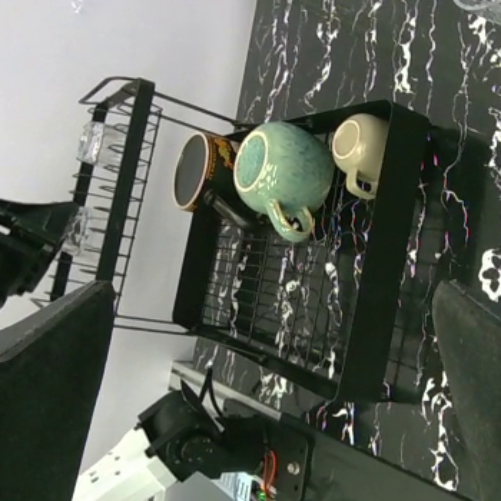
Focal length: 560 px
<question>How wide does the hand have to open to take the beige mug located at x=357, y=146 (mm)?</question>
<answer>52 mm</answer>
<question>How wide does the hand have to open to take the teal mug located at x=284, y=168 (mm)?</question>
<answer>115 mm</answer>
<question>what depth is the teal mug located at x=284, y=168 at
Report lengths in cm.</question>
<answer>60.3 cm</answer>
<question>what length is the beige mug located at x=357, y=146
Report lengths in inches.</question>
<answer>3.0 in</answer>
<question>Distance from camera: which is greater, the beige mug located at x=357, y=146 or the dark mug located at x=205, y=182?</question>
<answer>the dark mug</answer>
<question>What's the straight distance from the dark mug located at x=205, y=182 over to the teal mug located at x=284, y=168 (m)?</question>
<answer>0.114 m</answer>
